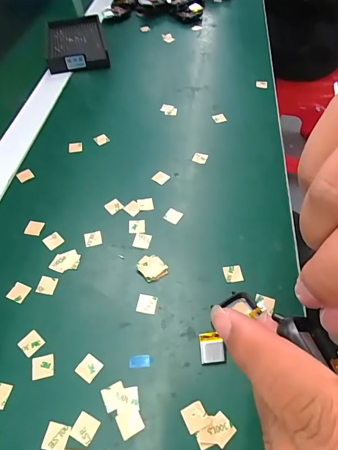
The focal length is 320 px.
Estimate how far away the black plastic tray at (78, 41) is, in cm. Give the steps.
Endpoints: (47, 52), (108, 52)
Real size ~ 9.8 cm
Size in pixels = 108 - 47 = 61 px
Depth = focal length * real size / size in pixels = 320 * 9.8 / 61 = 51.4 cm
